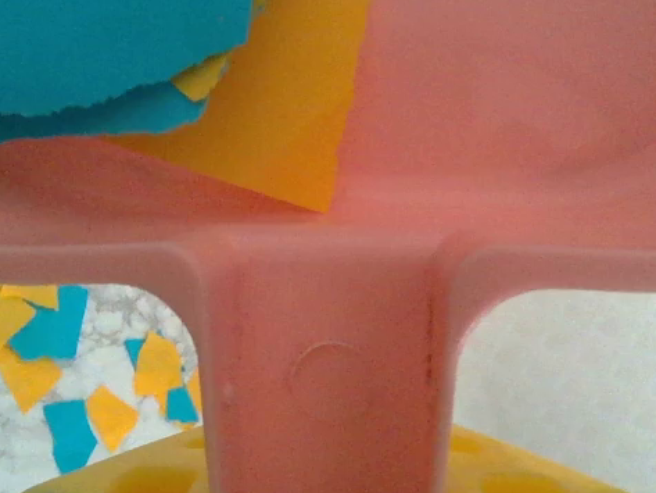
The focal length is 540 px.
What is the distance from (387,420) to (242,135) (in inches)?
1.73

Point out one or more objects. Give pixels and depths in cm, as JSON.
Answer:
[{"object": "pink dustpan", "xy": [555, 111], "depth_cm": 8.2}]

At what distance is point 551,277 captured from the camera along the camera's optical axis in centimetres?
5.3

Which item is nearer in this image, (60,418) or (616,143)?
(616,143)

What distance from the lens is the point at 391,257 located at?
57mm

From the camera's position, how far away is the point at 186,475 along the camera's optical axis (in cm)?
7.1

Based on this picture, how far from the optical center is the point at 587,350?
0.740 metres

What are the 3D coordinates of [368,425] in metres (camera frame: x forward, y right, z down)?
(0.061, 0.005, 0.020)

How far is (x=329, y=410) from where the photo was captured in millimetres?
61

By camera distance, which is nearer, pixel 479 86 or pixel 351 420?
pixel 351 420

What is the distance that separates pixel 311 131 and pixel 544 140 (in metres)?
0.035

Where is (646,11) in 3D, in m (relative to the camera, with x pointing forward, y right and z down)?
(0.078, 0.045, -0.033)

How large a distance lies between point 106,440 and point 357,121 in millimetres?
470

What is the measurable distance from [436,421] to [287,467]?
0.059ft

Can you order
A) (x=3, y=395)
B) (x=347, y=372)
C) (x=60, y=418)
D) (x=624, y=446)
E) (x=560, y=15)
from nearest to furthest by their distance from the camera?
(x=347, y=372), (x=560, y=15), (x=3, y=395), (x=60, y=418), (x=624, y=446)

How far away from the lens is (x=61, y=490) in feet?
0.210

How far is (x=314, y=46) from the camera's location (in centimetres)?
7.8

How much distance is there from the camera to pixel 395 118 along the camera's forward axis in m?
0.085
